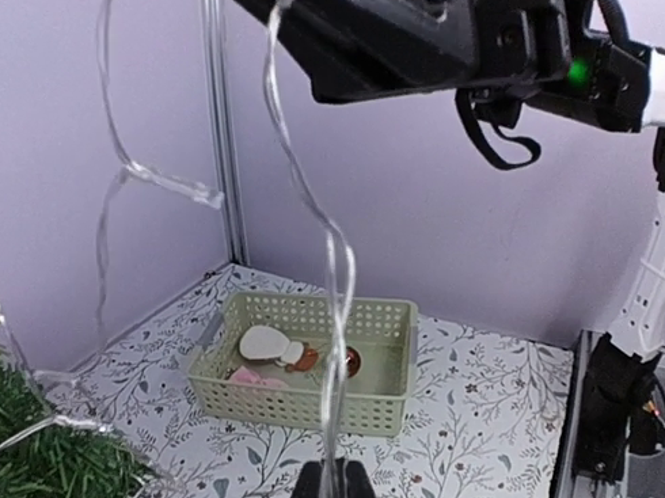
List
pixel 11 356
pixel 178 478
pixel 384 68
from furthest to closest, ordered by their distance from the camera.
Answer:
pixel 11 356 → pixel 178 478 → pixel 384 68

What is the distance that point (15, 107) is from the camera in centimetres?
52.1

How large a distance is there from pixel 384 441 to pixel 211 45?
29.83 inches

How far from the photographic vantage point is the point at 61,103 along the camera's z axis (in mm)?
590

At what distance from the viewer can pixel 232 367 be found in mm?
676

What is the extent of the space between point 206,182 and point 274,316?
1.144ft

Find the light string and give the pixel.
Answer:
[335, 278]

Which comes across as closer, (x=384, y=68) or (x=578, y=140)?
(x=384, y=68)

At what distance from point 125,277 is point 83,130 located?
27.3 cm

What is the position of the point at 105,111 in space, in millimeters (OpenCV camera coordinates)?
(-366, -220, 663)

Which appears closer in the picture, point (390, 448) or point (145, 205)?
point (390, 448)

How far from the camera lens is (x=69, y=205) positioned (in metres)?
0.644

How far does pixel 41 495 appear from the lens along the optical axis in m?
0.170

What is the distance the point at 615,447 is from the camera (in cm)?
48.0

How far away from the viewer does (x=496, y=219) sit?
28.65 inches

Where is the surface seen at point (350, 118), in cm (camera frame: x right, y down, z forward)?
(3.2, -22.4, 77.7)

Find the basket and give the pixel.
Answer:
[310, 400]

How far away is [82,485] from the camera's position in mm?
188

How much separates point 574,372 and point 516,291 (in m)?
0.177
